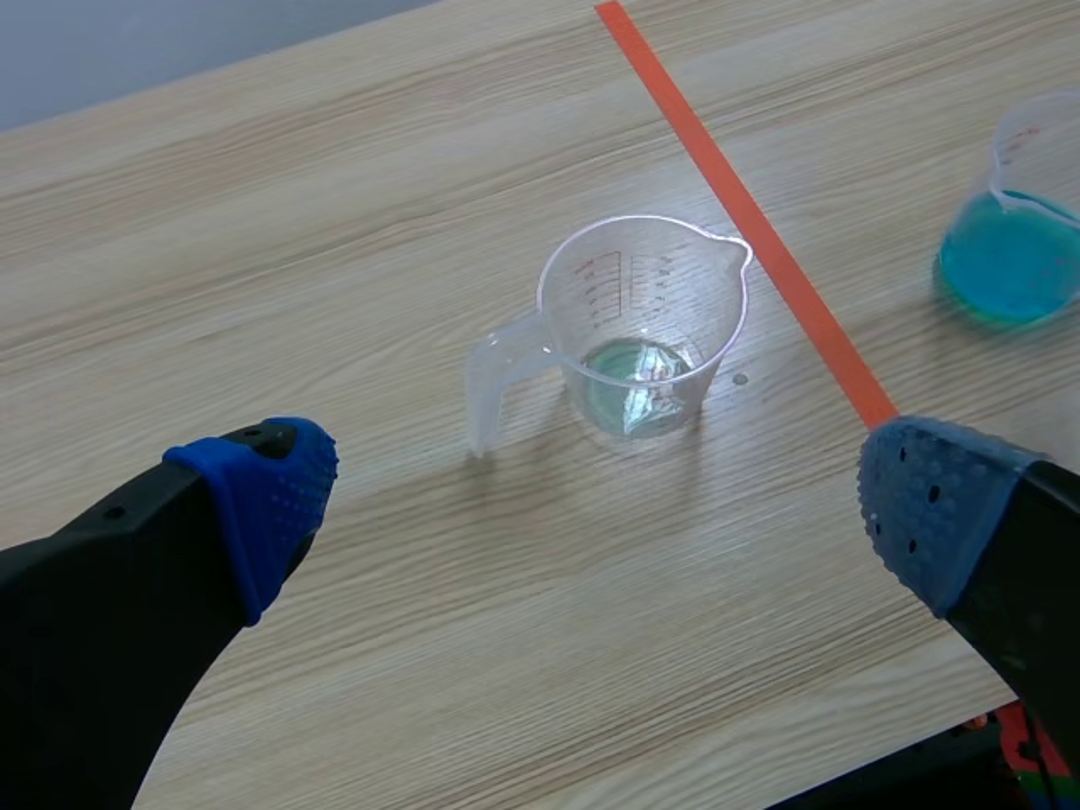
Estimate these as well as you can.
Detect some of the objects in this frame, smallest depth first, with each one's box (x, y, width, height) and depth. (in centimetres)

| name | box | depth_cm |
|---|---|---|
| clear plastic measuring cup | [938, 91, 142, 231] | 33.4 |
| red tape strip | [596, 2, 302, 427] | 35.8 |
| clear plastic measuring cup | [466, 216, 287, 240] | 37.3 |

